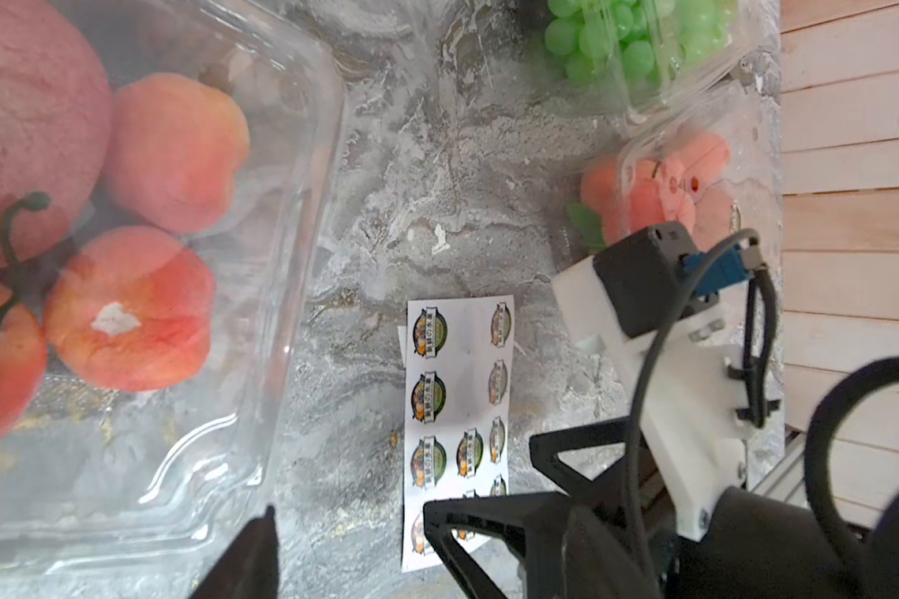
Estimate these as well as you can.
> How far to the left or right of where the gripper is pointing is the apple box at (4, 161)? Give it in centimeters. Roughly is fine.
9 centimeters to the left
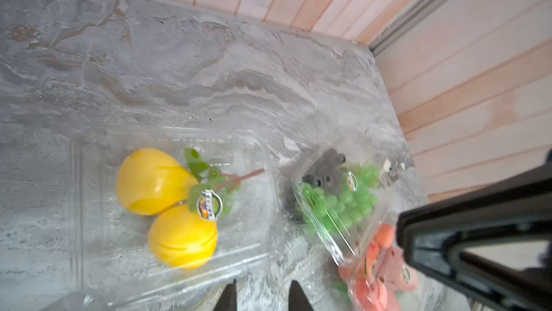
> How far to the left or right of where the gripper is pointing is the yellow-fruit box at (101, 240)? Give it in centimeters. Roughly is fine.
15 centimeters to the left
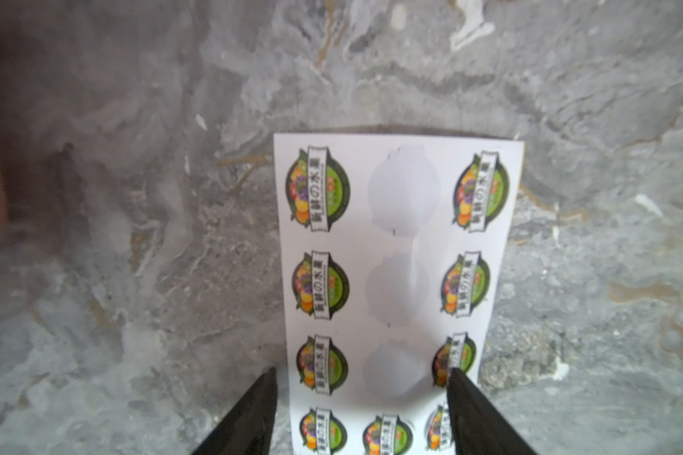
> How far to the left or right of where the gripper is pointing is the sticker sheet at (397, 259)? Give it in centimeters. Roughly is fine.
1 centimeter to the right
